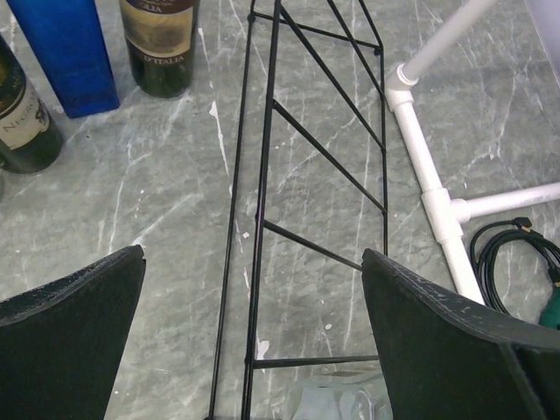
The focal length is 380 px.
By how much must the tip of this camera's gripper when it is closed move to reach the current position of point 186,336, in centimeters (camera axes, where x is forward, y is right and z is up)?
(24.6, -8.8, -11.6)

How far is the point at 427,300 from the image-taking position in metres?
0.09

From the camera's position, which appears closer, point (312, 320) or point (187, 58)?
point (187, 58)

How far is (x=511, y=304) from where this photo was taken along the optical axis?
0.52 meters

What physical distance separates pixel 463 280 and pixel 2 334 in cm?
50.0

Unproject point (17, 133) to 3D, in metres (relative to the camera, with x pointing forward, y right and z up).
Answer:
(0.321, -0.231, 0.067)

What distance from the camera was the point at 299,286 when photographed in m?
0.44

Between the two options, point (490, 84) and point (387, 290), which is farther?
point (490, 84)

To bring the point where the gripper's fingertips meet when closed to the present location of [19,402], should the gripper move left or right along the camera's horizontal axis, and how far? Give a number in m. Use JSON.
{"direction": "left", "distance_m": 0.042}

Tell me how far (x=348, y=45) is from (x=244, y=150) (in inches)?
9.42

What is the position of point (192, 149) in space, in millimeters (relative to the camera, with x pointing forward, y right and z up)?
(453, -106, 73)

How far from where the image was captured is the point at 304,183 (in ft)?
1.58

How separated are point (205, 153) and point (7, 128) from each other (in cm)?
20.3

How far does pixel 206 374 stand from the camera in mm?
391

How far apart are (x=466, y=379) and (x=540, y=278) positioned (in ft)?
1.89

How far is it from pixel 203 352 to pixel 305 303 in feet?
0.41

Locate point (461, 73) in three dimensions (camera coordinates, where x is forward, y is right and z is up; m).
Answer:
(0.608, 0.288, 0.216)

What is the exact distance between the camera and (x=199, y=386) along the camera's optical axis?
0.39 meters

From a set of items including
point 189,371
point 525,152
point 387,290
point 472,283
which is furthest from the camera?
point 525,152

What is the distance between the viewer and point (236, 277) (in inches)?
16.80

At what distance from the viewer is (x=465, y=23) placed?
0.41 m

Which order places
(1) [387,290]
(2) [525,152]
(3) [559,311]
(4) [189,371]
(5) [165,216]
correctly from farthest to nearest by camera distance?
(2) [525,152]
(3) [559,311]
(5) [165,216]
(4) [189,371]
(1) [387,290]

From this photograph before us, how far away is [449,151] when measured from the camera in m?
0.56

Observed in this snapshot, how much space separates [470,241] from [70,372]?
0.53 m

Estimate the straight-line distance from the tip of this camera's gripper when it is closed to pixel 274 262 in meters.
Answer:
0.30

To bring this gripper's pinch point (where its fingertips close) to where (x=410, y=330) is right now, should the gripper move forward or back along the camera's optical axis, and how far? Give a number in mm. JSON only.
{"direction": "back", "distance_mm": 49}

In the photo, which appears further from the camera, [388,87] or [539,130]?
[539,130]
